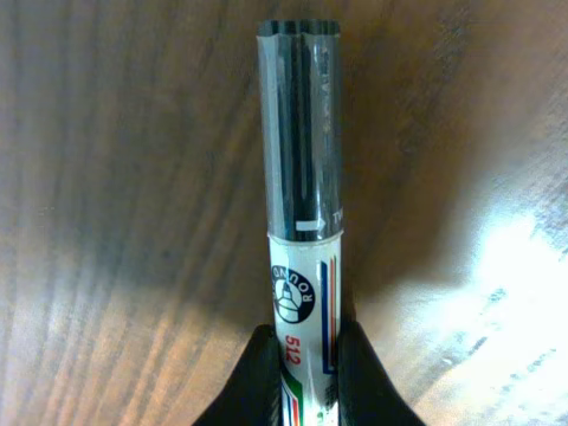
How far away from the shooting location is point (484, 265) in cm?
8.1

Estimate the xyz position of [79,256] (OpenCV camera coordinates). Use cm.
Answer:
(-5.5, 1.2, 11.0)

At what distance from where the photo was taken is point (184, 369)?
11.7 centimetres

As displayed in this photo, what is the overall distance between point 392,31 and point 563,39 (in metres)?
0.03

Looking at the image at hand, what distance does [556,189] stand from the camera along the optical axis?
7.2cm

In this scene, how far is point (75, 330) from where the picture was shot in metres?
0.12

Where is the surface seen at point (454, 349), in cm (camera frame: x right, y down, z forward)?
(4.2, 3.4, 9.1)

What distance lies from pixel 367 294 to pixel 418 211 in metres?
0.02

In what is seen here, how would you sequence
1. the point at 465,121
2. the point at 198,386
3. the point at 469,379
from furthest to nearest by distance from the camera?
the point at 198,386 → the point at 469,379 → the point at 465,121

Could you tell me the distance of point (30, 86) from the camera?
94 millimetres

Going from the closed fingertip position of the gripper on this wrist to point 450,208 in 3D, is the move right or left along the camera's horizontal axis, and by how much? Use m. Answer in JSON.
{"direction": "right", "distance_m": 0.028}

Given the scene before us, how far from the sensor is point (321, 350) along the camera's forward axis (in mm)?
83

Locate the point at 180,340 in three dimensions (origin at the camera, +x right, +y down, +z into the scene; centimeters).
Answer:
(-2.9, 3.6, 11.2)

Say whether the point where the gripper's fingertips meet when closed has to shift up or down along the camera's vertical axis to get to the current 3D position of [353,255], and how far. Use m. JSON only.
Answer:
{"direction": "up", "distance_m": 0.025}

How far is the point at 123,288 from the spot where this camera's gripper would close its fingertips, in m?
0.06

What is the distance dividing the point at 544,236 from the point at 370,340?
1.86 inches

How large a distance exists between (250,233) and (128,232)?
33mm

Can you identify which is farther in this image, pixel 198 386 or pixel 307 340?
pixel 198 386

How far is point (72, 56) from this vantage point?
0.09 meters

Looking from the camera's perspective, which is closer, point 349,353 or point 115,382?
point 349,353

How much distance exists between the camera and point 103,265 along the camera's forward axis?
10.9 cm

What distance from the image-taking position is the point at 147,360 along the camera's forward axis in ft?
0.39

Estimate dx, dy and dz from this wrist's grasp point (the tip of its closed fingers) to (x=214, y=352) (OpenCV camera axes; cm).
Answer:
(-2.7, 0.5, 1.6)

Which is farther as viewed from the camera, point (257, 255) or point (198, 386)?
point (198, 386)

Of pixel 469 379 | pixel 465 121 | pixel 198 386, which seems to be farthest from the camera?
pixel 198 386

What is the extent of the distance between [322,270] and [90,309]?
0.251 feet
